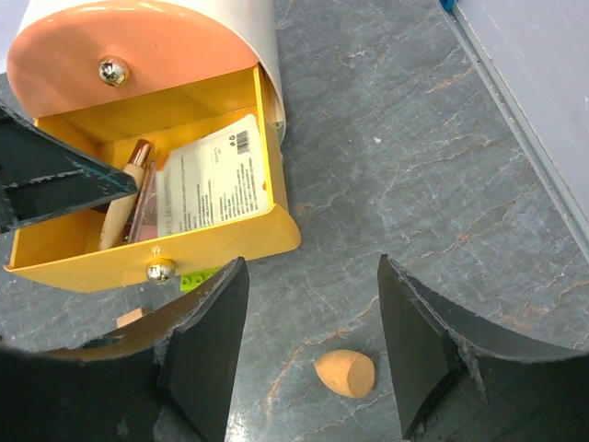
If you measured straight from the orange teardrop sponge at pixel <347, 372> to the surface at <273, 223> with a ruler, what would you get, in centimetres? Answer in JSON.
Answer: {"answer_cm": 15.1}
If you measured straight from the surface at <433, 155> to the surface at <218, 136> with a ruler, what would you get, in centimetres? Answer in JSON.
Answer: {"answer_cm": 24.9}
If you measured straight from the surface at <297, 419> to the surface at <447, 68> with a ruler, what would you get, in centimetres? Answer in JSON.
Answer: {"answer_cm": 45.0}
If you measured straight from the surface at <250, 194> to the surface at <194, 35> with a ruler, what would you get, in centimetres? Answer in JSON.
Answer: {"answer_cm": 12.8}
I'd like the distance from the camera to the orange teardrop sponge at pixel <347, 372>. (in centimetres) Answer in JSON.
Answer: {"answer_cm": 34.4}
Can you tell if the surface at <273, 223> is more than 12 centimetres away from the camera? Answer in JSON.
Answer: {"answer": true}
